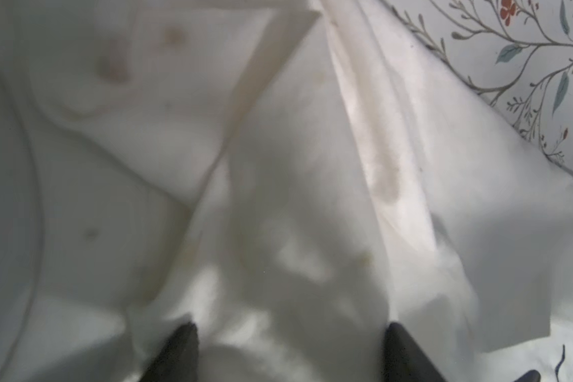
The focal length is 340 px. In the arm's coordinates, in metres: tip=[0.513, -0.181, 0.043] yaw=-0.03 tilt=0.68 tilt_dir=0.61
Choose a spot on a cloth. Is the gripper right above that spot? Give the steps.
Cloth: pixel (431, 230)
Spot straight below the gripper: (285, 346)
Offset right in the picture: about 0.070 m
Offset up in the picture: about 0.018 m
Picture right, in the arm's axes = (cos(yaw), sin(yaw)) = (cos(-0.03), sin(-0.03)) = (1.000, -0.030)
Picture up, in the arm's axes = (-sin(yaw), cos(yaw)) = (0.030, 1.000)
Move = offset right * picture right + offset up * picture up = 0.070 * (1.000, -0.030) + 0.018 * (0.030, 1.000) = (0.071, 0.016) m
Target = tip + move = (0.513, -0.181) + (0.071, 0.016) = (0.584, -0.165) m
Length of the move = sqrt(0.071^2 + 0.016^2) = 0.073 m
Lined up (within 0.02 m)? 0.073 >= 0.02, so no
